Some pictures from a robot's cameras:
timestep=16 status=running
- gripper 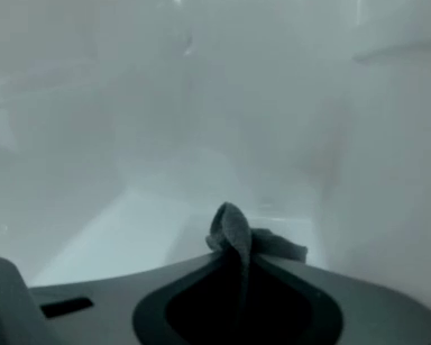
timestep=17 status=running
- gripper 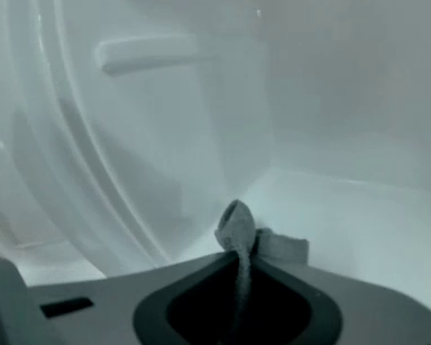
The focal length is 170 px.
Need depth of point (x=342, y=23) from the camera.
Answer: around 0.083 m
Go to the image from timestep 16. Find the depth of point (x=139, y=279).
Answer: around 0.063 m
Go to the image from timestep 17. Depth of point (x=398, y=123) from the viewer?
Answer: around 0.086 m
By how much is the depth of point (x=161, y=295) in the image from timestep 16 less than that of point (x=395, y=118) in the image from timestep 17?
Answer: 0.032 m
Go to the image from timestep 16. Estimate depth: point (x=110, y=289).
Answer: around 0.052 m
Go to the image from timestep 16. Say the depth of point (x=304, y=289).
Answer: around 0.054 m
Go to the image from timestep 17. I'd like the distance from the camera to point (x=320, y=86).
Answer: around 0.118 m
